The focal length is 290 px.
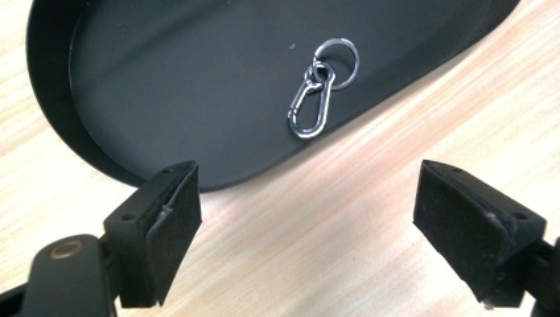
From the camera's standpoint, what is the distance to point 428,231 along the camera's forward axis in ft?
0.30

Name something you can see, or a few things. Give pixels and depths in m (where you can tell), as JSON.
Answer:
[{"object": "black oval tray", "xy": [132, 85], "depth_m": 0.172}, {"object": "key ring", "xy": [337, 56]}, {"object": "small silver clip", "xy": [307, 110], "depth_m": 0.179}]

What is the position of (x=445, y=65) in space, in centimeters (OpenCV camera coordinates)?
(11.0, -6.2, 18.9)

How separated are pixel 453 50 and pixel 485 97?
0.04m

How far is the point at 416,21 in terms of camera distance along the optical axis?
7.39 inches

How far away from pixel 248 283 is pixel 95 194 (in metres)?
0.10

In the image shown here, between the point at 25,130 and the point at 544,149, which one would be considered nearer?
the point at 25,130

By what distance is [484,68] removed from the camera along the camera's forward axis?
19.1cm

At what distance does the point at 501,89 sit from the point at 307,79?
133 mm

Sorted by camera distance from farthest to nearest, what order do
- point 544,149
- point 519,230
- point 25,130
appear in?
point 544,149 → point 25,130 → point 519,230

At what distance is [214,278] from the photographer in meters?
0.17

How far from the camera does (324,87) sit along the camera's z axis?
17.8cm

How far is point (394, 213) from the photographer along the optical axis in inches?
7.15

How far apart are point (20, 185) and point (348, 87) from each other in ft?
0.66

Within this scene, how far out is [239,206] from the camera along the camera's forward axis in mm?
173

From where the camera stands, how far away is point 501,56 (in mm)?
192

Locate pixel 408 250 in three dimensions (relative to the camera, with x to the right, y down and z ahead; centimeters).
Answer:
(8.2, 5.8, 18.1)

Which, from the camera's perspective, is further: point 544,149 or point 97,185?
point 544,149
